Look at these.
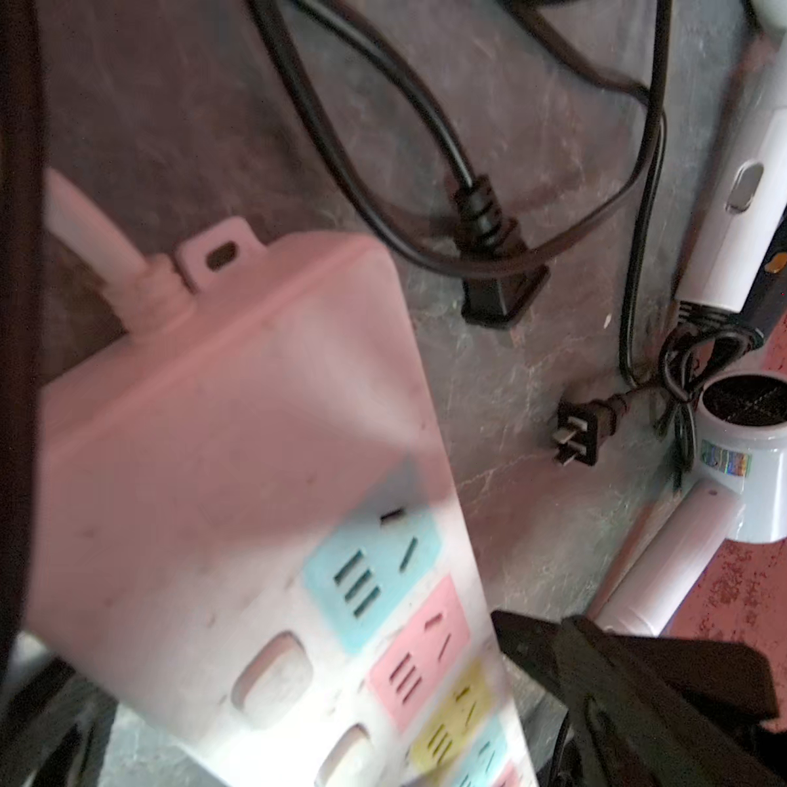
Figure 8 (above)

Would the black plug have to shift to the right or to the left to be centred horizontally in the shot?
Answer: left
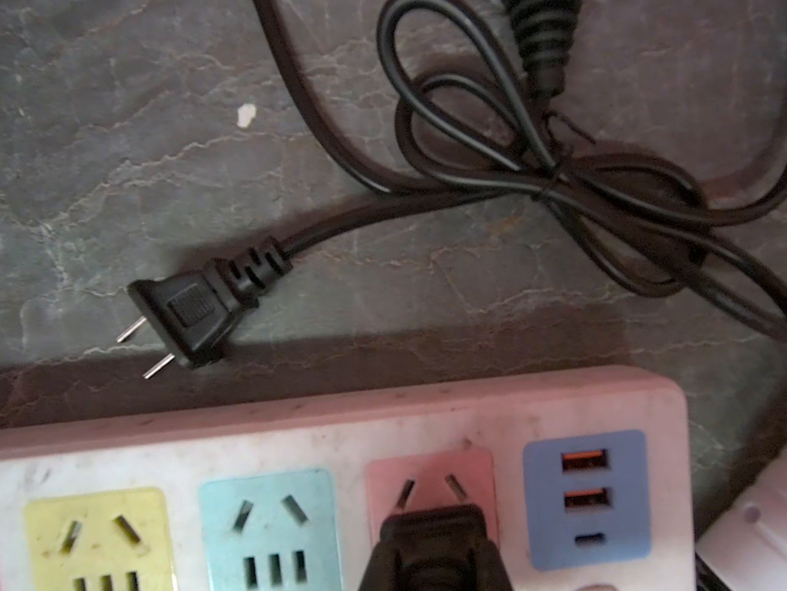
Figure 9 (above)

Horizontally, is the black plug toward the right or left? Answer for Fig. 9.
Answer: left
